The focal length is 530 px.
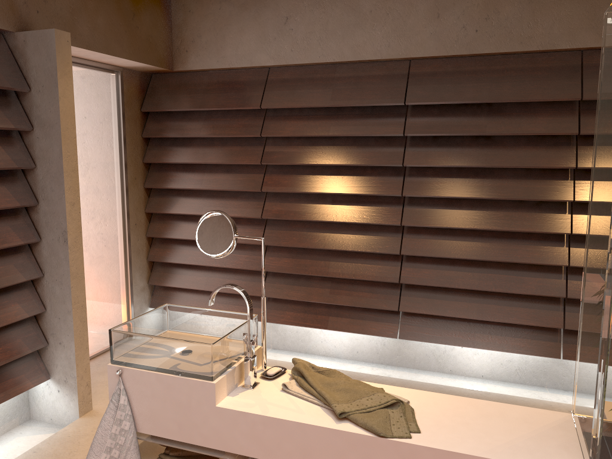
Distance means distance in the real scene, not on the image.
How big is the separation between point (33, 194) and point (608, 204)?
8.50 ft

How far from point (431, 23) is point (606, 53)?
1983 mm

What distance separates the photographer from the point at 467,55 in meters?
3.24

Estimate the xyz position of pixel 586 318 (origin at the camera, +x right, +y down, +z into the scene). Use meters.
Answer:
(0.79, 0.25, 1.50)

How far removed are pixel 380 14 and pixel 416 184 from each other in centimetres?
109

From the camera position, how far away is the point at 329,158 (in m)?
3.51

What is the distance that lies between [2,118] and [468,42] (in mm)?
2575

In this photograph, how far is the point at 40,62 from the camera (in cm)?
261

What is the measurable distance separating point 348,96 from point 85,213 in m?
1.90

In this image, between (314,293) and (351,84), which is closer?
(351,84)

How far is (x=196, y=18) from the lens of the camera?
3772mm

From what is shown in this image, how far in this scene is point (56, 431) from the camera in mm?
2842

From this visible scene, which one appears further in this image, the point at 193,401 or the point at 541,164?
the point at 541,164

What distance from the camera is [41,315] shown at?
2835 mm

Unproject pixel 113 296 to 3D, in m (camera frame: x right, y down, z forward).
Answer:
(-1.39, 0.48, 3.83)

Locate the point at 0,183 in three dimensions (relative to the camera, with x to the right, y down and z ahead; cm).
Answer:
(-149, -22, 258)

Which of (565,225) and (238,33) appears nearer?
(565,225)

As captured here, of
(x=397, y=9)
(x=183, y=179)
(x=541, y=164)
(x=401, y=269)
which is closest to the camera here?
(x=541, y=164)

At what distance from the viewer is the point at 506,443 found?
150cm

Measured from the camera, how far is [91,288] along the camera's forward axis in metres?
3.61

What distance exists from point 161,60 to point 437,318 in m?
2.61

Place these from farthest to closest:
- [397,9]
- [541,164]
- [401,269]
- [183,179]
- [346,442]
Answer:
[183,179]
[401,269]
[397,9]
[541,164]
[346,442]

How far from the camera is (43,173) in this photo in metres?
2.70
